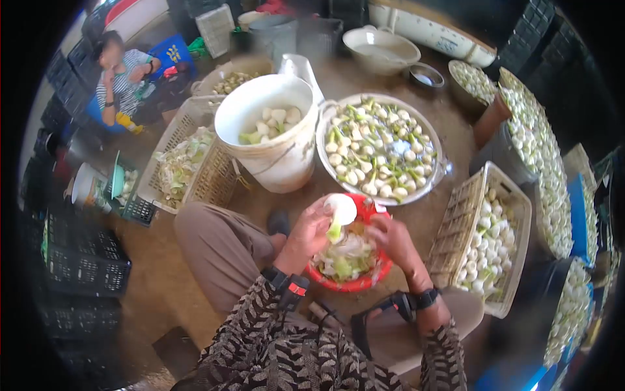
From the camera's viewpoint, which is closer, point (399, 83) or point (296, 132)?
point (296, 132)

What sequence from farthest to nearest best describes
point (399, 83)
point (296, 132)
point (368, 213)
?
point (399, 83) > point (368, 213) > point (296, 132)

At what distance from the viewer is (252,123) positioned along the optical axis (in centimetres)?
71.7

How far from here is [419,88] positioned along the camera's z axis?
111.8 cm

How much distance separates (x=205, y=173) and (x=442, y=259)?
0.939 meters

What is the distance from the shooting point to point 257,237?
0.554 m

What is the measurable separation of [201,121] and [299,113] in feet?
1.749

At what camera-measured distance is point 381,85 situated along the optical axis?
41.91 inches

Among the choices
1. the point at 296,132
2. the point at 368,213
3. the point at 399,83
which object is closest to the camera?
the point at 296,132

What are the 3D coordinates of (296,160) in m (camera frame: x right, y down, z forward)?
(-0.084, -0.134, 0.629)

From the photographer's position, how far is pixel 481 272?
512 mm

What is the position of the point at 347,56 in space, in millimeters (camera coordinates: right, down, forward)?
(147, -882, 964)

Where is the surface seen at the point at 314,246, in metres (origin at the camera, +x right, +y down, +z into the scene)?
(-0.015, 0.085, 0.378)

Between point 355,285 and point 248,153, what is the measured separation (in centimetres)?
46.5

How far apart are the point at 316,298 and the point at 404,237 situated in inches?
21.85

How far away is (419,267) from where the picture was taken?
328mm

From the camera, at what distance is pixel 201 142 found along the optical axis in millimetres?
681

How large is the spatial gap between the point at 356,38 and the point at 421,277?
1.514m

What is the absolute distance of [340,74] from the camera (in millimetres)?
1055

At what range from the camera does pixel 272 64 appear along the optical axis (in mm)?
901

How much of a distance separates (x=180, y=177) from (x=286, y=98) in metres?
0.493
